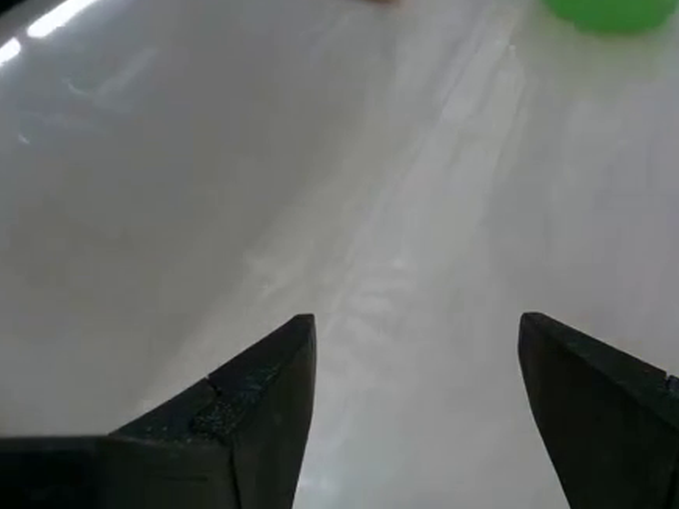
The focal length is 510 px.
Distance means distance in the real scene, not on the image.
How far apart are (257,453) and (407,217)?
9.09 inches

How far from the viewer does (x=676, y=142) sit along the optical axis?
0.31 m

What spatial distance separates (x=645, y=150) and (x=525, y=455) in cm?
21.7

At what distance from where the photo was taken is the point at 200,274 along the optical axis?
27.3 centimetres

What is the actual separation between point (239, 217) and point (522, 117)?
7.82 inches

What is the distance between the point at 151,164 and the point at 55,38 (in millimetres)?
173

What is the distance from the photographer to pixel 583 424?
0.257ft

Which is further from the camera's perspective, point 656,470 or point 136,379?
point 136,379

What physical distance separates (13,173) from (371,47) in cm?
25.8

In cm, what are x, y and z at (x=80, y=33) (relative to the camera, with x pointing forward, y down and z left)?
(40.6, -17.4, 20.3)

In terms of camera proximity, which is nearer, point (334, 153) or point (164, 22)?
point (334, 153)

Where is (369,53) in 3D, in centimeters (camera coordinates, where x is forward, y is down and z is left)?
(38.0, -15.3, -2.3)

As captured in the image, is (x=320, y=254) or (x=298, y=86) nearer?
(x=320, y=254)

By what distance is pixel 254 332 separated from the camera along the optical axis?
254 mm

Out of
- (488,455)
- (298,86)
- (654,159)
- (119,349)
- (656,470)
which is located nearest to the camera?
(656,470)

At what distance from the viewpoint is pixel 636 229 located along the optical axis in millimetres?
276

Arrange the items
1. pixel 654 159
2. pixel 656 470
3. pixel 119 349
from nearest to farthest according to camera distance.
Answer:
1. pixel 656 470
2. pixel 119 349
3. pixel 654 159

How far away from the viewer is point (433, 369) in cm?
23.8

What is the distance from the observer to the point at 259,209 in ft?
0.97

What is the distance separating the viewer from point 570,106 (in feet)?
1.11

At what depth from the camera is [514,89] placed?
13.77 inches

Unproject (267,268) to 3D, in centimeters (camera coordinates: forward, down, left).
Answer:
(27.4, 0.7, 3.8)

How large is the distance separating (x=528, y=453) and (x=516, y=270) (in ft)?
0.31
